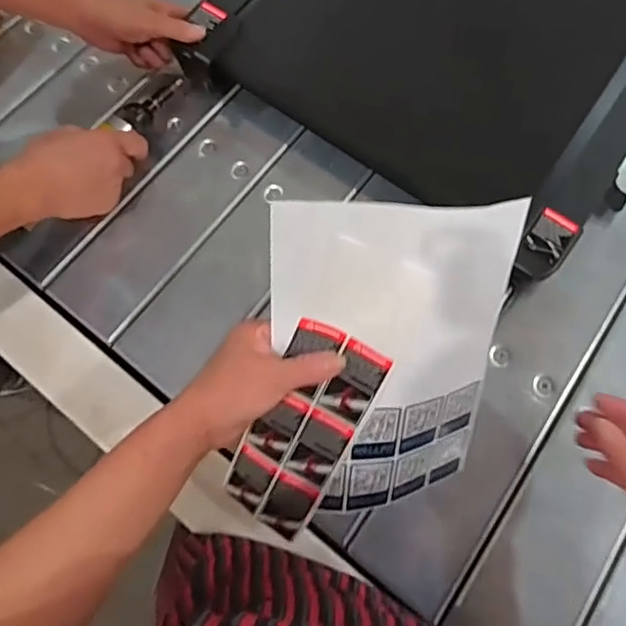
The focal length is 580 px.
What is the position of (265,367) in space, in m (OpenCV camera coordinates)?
(-0.029, 0.032, 0.401)

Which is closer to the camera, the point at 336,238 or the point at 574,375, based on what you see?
the point at 336,238

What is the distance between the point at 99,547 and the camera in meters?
0.38

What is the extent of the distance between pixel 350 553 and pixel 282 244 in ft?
1.05

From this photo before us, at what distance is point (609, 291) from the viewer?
1.931ft

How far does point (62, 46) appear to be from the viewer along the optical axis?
72.8cm

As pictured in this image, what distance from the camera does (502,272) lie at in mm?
395

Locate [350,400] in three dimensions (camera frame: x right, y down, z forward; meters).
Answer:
(0.029, 0.058, 0.431)

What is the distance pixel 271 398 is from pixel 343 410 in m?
0.06

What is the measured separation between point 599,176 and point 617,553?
35.0 centimetres

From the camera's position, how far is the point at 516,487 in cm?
55.7

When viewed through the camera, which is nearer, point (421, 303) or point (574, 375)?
point (421, 303)

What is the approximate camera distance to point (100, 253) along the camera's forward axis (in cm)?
66.3

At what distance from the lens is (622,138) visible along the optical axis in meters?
0.54

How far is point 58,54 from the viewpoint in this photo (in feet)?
2.38

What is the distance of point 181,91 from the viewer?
2.254 ft

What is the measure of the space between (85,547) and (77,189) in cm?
35.5

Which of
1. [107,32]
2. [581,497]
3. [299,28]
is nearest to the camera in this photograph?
[581,497]

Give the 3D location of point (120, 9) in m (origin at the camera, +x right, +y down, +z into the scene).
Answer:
(-0.206, -0.328, 0.595)

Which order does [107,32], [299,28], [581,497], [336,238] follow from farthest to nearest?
1. [299,28]
2. [107,32]
3. [581,497]
4. [336,238]

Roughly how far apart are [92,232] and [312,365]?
1.211 feet

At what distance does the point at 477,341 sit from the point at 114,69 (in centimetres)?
56.9

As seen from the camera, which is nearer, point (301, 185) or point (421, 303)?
point (421, 303)
